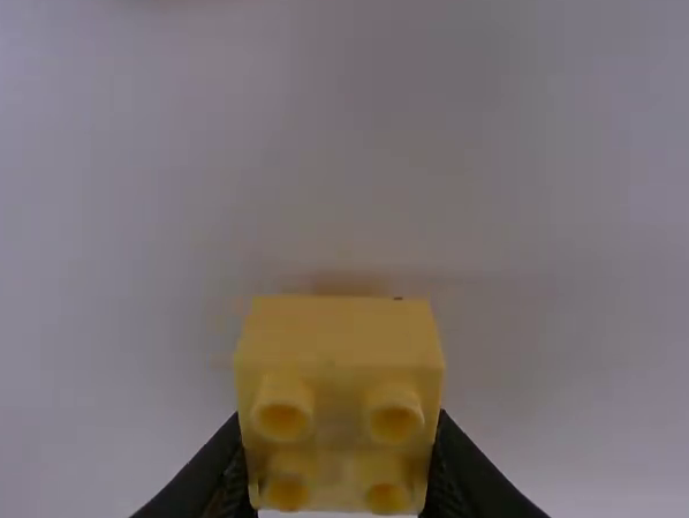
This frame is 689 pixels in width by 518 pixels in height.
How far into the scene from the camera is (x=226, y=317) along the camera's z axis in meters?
0.10

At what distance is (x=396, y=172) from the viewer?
0.08m

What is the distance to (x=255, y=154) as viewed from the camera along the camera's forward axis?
7.9cm

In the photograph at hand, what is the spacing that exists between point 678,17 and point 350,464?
0.279 ft

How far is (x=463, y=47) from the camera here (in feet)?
0.23

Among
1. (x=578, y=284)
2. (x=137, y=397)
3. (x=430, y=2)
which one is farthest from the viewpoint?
(x=137, y=397)

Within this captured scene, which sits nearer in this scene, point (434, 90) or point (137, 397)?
point (434, 90)

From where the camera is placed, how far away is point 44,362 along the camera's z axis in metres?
0.11

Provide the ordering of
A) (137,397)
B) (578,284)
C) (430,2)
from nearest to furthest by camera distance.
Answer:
(430,2) → (578,284) → (137,397)

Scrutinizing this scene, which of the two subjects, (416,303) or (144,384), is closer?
(416,303)

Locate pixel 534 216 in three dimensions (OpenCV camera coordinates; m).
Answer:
(0.035, -0.008, 0.083)

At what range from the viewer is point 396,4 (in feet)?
0.22

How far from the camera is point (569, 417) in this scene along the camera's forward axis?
10.7 cm

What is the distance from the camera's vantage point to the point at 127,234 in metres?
0.09

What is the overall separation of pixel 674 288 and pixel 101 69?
0.370ft

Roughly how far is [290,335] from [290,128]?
35 millimetres

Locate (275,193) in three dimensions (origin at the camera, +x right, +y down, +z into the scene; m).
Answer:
(-0.013, -0.012, 0.083)

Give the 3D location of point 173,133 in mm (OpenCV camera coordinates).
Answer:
(-30, -22, 78)

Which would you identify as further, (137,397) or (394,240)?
(137,397)

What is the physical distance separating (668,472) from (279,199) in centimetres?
12.0

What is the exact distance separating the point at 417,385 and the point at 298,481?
27 mm

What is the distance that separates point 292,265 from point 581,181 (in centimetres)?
5.5

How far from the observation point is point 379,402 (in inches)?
2.66
